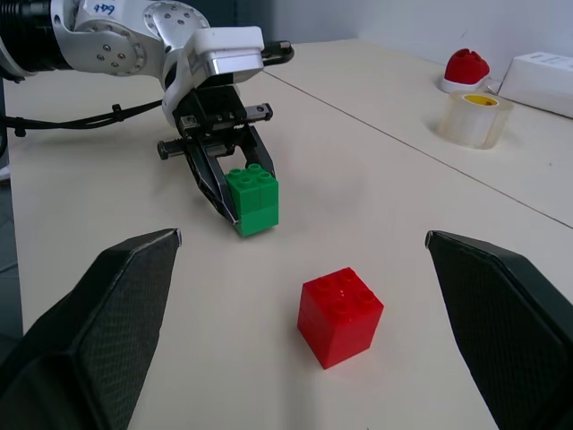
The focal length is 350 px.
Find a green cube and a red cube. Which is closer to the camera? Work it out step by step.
Green cube: at (253, 200), depth ≈ 25.0 cm
Red cube: at (339, 315), depth ≈ 16.8 cm
Depths: 16.8 < 25.0
Closer to the camera: red cube
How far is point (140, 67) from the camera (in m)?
0.29
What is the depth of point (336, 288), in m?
0.18
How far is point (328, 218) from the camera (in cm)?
29.1
